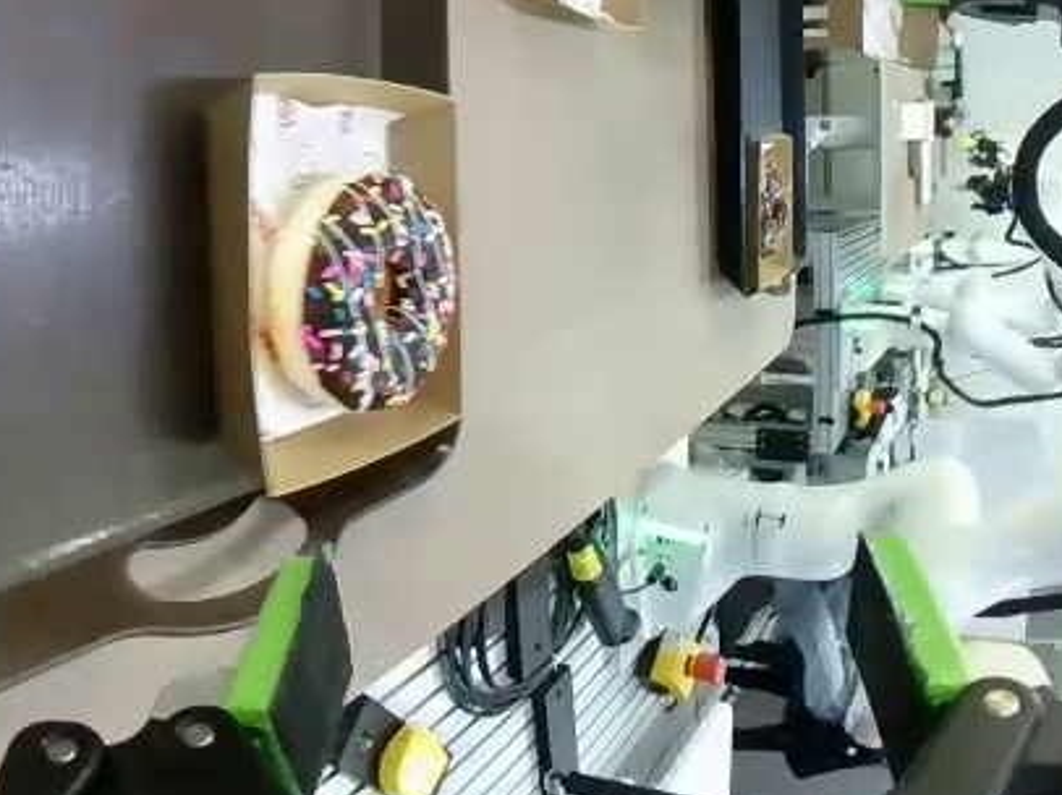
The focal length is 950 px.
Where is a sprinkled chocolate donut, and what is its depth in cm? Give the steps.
Position in the image: (364, 252)
Edges: (360, 179), (360, 409)
Span in pixels = 409 - 179 = 230 px
Physical span ≈ 8.7 cm
Depth = focal length * physical span / span in pixels = 950 * 8.7 / 230 = 35.9 cm
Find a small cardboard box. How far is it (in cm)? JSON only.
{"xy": [346, 443], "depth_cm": 36.1}
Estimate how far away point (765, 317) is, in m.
1.047
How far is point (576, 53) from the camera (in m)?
0.601
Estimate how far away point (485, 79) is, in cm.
50.1
